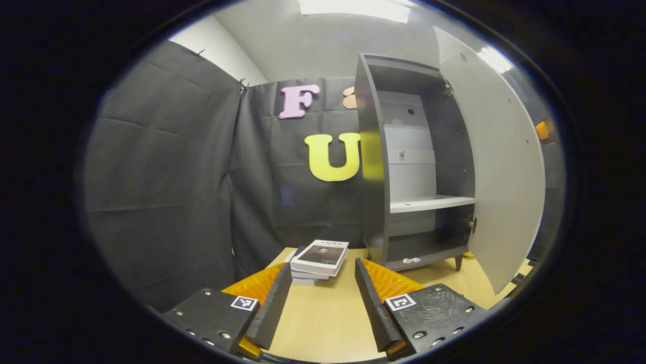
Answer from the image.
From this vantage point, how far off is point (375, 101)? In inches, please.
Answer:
4.3
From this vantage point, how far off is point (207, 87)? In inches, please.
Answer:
7.2
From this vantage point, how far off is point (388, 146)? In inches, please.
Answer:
7.4
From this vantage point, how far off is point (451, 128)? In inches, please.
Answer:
5.3
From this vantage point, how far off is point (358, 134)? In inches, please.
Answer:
10.0
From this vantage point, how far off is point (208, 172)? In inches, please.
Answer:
8.1
